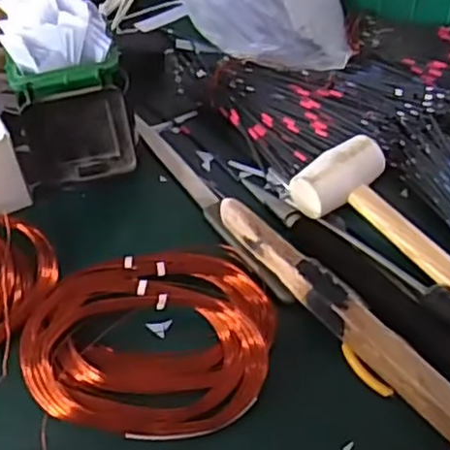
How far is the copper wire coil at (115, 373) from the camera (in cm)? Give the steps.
Edge pixels: (19, 345), (271, 345)
Real size ~ 18.9 cm
Size in the image = 271 - 19 = 252 px
Focal length ~ 660 px
Distance from the camera = focal length * real size / size in the image = 660 * 18.9 / 252 = 49.5 cm
